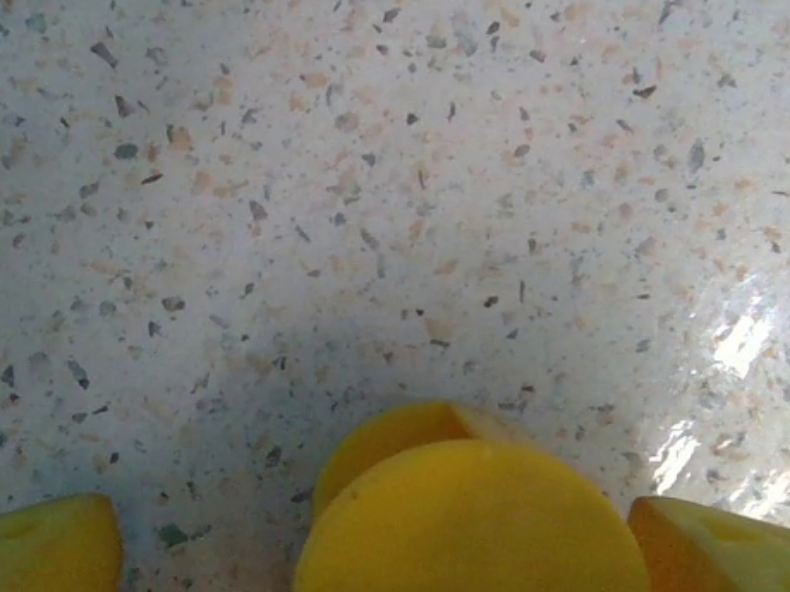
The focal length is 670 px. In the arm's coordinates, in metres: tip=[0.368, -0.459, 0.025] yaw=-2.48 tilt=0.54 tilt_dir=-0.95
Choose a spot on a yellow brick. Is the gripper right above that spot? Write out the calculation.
Yellow brick: pixel (462, 563)
Where the gripper would land: (367, 532)
Gap right in the image ≈ 0.009 m
Gap up in the image ≈ 0.004 m
Image right, in the arm's axes = (cos(yaw), sin(yaw)) = (cos(-2.48), sin(-2.48)) = (-0.789, -0.614)
Image up, in the arm's axes = (-sin(yaw), cos(yaw)) = (0.614, -0.789)
Move = gap right · image right + gap up · image up = 0.009 · (-0.789, -0.614) + 0.004 · (0.614, -0.789) = (-0.005, -0.009) m
Target = tip + move = (0.368, -0.459) + (-0.005, -0.009) = (0.363, -0.468) m
Distance to move = √((-0.005)² + (-0.009)²) = 0.010 m
Lined up (within 0.02 m)? 0.010 < 0.02, so yes
